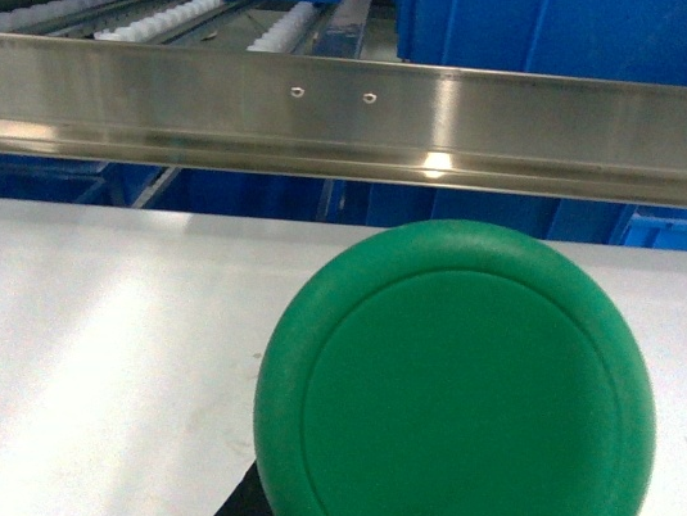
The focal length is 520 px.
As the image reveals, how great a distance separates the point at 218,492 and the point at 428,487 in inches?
11.70

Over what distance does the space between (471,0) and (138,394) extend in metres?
0.371

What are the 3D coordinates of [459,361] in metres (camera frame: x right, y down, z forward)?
(0.014, 0.013, 0.061)

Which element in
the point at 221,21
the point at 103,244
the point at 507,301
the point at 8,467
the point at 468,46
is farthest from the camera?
the point at 221,21

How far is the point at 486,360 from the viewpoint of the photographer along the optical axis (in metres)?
0.061

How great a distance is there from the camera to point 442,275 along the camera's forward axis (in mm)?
61

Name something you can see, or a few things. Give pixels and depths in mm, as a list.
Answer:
- green button (456, 401): 62 mm

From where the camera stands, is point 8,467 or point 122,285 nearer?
point 8,467

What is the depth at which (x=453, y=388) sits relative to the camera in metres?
0.062

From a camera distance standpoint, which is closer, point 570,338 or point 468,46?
point 570,338

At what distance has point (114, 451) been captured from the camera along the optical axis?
33.7cm

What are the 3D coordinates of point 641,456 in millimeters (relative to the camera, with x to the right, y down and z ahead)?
(37, 24, 61)

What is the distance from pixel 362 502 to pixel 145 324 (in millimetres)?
392

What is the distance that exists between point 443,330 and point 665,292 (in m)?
0.504

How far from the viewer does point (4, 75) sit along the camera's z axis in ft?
1.340

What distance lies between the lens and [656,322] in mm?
444

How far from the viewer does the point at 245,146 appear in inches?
17.01

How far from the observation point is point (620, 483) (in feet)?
0.198
